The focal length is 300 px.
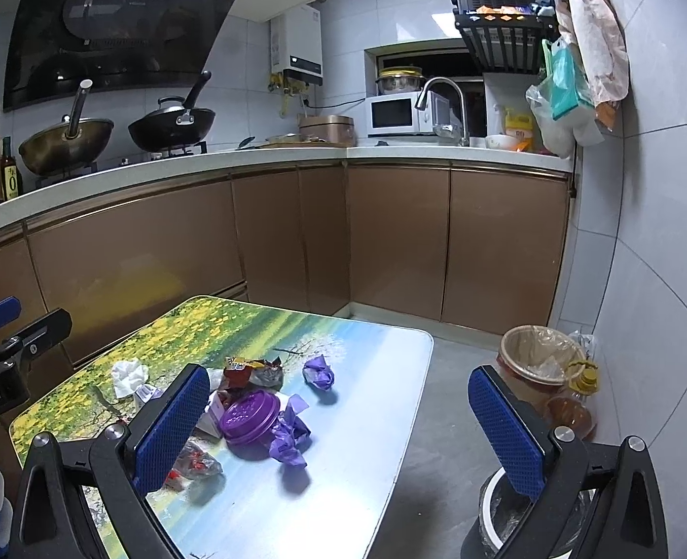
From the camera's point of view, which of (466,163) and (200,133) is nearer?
(200,133)

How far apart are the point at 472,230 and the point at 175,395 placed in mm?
1101

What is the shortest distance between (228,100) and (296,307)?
107.1 centimetres

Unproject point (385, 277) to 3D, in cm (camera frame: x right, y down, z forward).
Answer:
(18.0, -0.9, 130.4)

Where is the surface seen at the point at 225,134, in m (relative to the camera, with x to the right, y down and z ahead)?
(-0.574, -0.709, 1.291)

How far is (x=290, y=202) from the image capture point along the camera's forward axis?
38.74 inches

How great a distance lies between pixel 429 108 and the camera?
1.343 meters

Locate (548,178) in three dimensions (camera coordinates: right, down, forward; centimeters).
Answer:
(68.5, -33.6, 80.8)

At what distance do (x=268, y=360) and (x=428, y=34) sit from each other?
5.870ft

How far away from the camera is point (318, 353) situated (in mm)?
478

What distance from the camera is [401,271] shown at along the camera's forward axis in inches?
49.27

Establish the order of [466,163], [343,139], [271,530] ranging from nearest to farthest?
[271,530] → [466,163] → [343,139]

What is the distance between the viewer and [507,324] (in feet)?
3.495

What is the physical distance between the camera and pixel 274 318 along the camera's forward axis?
0.587 metres

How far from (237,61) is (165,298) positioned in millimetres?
1296

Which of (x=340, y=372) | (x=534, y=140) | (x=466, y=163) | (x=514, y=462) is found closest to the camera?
(x=514, y=462)

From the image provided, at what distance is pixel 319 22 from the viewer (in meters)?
1.389

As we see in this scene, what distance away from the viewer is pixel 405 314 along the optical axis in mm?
1313

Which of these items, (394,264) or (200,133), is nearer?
(200,133)

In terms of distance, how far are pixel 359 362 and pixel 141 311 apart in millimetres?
524

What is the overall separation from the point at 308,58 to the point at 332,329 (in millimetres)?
1625

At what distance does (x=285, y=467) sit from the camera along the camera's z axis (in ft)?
0.921
